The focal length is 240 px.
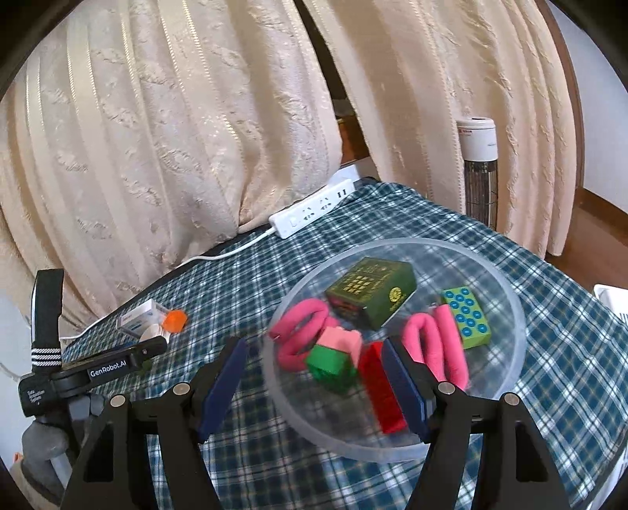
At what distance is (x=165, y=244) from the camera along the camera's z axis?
19.22 inches

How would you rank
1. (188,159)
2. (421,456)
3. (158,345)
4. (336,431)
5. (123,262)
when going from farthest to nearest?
(123,262) > (188,159) > (158,345) > (336,431) > (421,456)

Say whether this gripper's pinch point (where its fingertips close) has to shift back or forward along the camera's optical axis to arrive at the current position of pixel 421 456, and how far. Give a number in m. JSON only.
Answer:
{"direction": "back", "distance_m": 0.030}

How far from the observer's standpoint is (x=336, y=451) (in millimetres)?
120

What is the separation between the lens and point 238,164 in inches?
16.71

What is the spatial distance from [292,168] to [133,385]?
440 mm

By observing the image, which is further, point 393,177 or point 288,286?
point 393,177

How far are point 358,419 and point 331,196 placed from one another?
1.317 feet

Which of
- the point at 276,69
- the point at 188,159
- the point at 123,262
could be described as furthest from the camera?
the point at 123,262

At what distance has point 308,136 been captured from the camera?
0.356 meters

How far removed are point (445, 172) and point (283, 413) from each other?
532mm

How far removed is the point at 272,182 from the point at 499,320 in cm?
46.9

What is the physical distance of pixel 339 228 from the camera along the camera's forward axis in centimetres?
40.2

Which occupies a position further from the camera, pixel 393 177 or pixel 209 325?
pixel 393 177

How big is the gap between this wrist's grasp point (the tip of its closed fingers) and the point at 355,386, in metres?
0.085

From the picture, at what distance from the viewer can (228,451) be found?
165mm

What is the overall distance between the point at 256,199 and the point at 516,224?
919mm

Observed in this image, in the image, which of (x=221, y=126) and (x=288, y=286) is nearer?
(x=288, y=286)

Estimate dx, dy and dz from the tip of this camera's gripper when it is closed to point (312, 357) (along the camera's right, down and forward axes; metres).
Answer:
(-0.004, 0.028, 0.056)

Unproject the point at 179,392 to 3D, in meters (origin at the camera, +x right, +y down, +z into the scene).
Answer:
(-0.048, 0.041, 0.069)

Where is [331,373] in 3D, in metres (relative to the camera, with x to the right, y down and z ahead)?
(0.012, 0.072, 0.169)

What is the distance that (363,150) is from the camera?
1.728 ft

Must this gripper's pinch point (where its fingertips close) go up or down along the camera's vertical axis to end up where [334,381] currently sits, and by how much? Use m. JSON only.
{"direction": "down", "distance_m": 0.046}

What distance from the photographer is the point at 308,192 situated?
431mm

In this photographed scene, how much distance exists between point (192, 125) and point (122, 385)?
1.525 feet

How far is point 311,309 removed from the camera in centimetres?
23.2

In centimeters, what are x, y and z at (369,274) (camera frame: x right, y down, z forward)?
(5.2, -0.1, 22.9)
